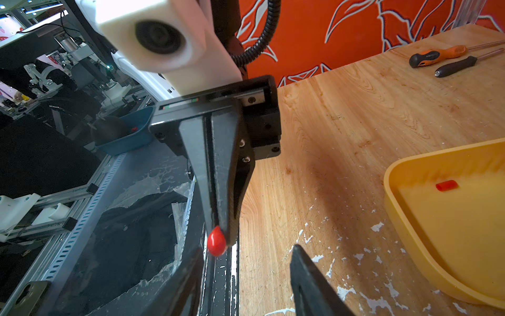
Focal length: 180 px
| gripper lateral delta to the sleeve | left by 1.7 cm |
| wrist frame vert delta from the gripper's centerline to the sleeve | up by 0.5 cm |
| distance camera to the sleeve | 9.5 cm |
